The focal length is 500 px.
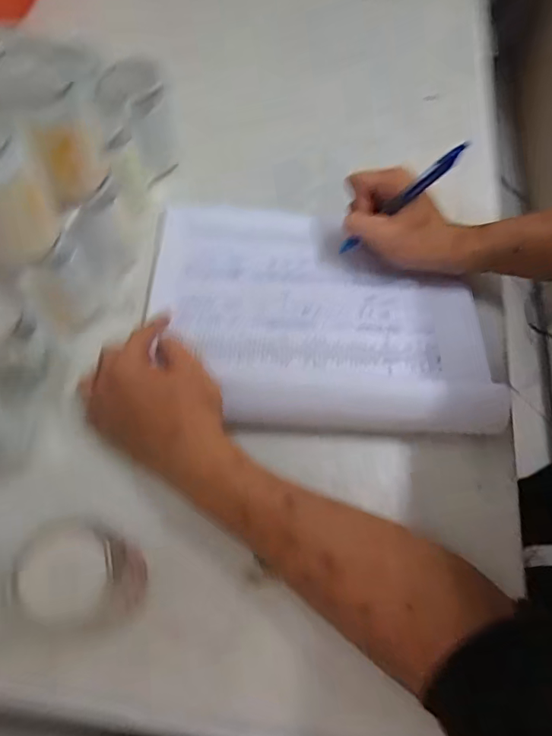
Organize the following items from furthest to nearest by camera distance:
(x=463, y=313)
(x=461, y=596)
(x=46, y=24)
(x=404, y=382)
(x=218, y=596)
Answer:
(x=46, y=24)
(x=463, y=313)
(x=404, y=382)
(x=218, y=596)
(x=461, y=596)

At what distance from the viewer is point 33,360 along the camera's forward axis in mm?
362

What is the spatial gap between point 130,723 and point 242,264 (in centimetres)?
36.2

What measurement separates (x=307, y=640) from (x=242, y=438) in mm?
152

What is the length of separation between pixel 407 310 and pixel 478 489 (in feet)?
0.543

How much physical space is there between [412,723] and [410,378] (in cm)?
24.3

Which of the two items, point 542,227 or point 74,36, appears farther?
point 74,36

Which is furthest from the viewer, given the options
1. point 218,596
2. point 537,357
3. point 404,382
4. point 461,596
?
point 537,357

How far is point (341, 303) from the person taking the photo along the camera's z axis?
45.5 cm

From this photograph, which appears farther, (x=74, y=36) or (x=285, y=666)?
(x=74, y=36)

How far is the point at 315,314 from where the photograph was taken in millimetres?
448

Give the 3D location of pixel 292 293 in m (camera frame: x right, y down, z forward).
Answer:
(0.015, -0.068, 0.458)

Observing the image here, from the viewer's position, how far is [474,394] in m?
0.408

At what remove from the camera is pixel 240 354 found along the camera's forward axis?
16.48 inches

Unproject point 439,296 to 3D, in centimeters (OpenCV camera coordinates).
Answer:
(15.3, -6.7, 47.1)

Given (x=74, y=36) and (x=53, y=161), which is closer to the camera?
(x=53, y=161)

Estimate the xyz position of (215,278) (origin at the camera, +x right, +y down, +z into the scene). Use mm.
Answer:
(-55, -82, 458)

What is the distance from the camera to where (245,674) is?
0.341 meters

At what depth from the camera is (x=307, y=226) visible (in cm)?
50.0

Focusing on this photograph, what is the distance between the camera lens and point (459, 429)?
41.0cm

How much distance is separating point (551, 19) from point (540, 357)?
43.71 inches

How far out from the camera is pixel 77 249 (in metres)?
0.419

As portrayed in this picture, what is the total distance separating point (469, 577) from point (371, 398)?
0.492 ft
